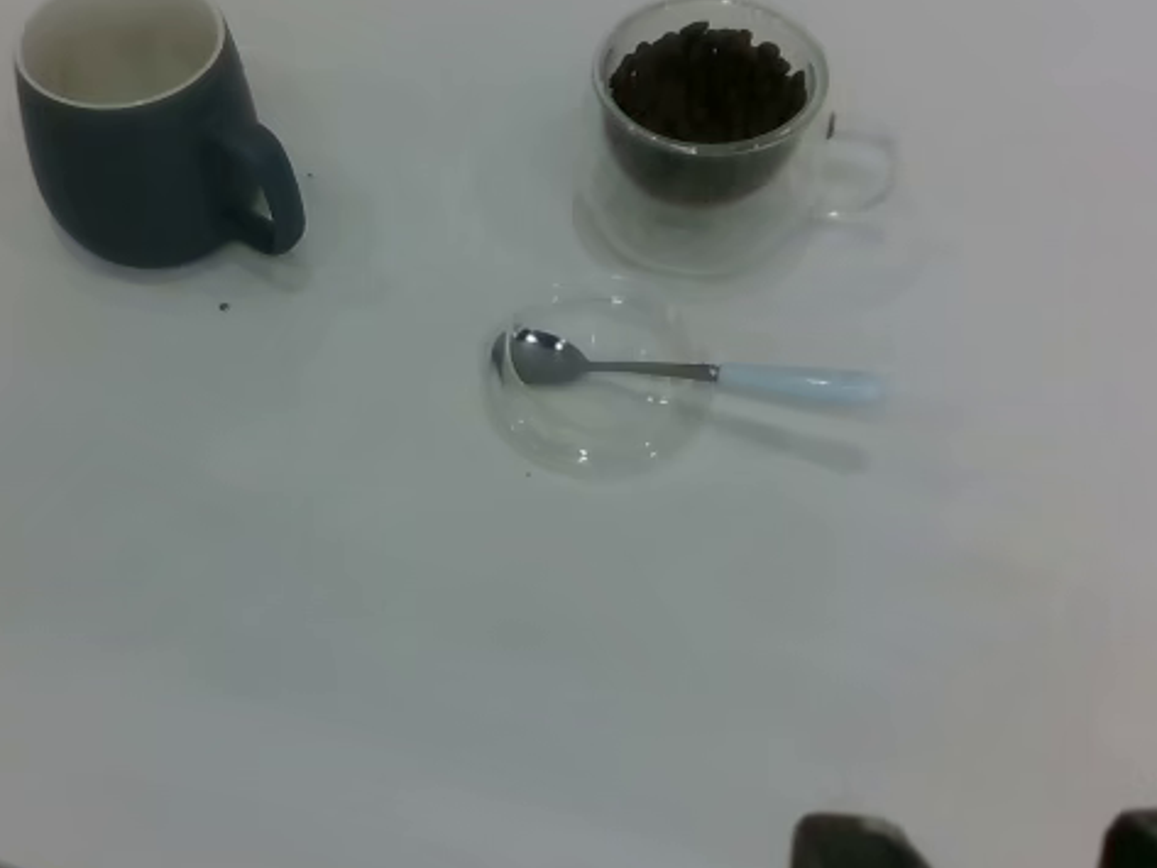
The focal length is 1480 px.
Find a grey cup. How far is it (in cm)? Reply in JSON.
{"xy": [135, 121], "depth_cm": 54.3}
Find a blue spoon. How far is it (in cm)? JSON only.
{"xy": [688, 367], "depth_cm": 57.5}
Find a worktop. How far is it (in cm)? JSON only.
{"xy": [245, 649], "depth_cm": 52.0}
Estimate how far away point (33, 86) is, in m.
0.543
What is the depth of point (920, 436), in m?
0.554
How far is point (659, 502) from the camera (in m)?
0.544
